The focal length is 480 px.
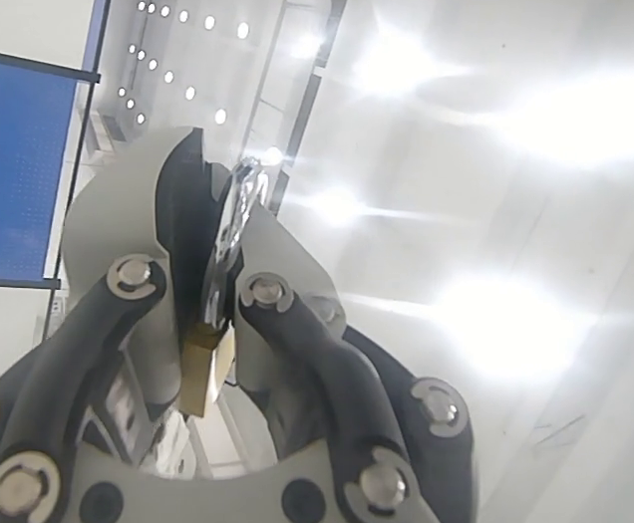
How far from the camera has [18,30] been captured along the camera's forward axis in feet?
7.568

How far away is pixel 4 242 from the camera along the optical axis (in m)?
2.943

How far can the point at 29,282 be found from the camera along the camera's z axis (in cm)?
317.8

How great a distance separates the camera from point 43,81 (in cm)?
252.2

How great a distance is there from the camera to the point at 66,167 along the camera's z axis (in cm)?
287.5

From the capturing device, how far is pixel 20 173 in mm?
2757

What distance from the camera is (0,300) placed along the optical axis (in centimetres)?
312.3
